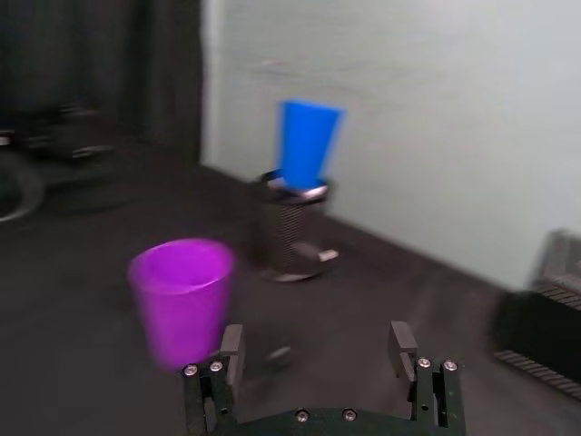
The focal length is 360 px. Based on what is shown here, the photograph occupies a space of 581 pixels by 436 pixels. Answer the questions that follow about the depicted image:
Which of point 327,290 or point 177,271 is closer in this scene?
point 177,271

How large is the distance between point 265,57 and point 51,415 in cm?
85.5

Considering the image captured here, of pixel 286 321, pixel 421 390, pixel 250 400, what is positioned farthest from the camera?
pixel 286 321

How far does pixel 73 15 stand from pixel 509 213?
0.972m

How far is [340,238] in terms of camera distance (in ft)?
1.616

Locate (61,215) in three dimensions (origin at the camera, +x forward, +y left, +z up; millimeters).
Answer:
(457, 294, 3)

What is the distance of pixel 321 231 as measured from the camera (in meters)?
0.383

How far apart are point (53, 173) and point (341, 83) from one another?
59.1 centimetres

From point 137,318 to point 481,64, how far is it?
67.4 centimetres

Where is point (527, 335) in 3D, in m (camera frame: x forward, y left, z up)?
(0.296, -0.199, -0.098)

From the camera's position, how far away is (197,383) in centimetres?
13.3

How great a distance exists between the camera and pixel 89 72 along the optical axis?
813 millimetres

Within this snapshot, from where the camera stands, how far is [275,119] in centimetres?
93.1

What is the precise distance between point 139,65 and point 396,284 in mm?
827

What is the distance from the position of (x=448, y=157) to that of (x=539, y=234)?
0.712 feet

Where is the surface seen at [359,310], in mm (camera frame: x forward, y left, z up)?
(360, -70, -93)

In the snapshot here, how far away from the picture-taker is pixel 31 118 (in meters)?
0.405

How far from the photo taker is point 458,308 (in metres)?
0.382

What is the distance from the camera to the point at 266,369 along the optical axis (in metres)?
0.284

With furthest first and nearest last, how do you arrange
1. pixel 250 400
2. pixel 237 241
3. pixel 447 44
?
pixel 447 44
pixel 237 241
pixel 250 400

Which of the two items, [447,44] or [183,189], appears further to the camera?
[447,44]

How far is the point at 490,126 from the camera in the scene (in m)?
0.648

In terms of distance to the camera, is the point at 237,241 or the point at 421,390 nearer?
the point at 421,390
